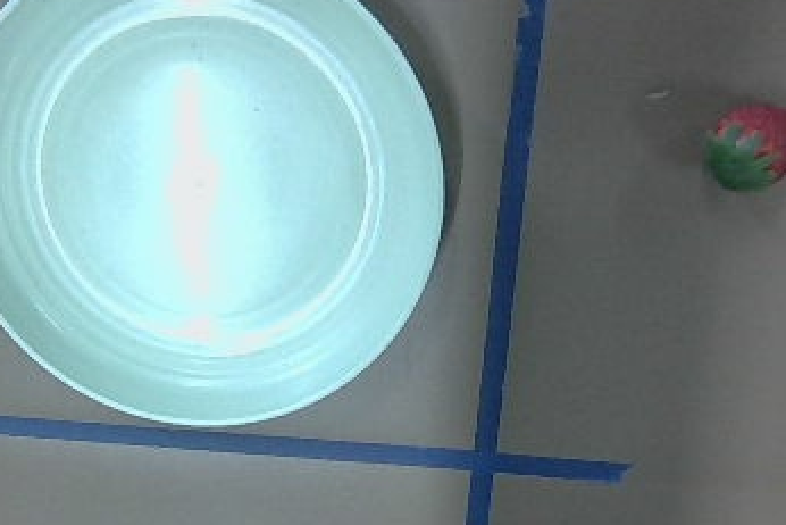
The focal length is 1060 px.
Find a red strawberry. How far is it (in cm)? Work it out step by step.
Position in the image: (753, 142)
Edges: (756, 105), (756, 189)
Size in the image = 189 - 105 = 84 px
True size ~ 3.1 cm
Distance from the camera = focal length * true size / size in the image = 1060 * 3.1 / 84 = 39.1 cm
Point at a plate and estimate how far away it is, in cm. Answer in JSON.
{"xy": [194, 164], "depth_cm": 42.9}
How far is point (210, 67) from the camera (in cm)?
41.4
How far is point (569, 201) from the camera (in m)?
0.42
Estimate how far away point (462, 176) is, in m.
0.42
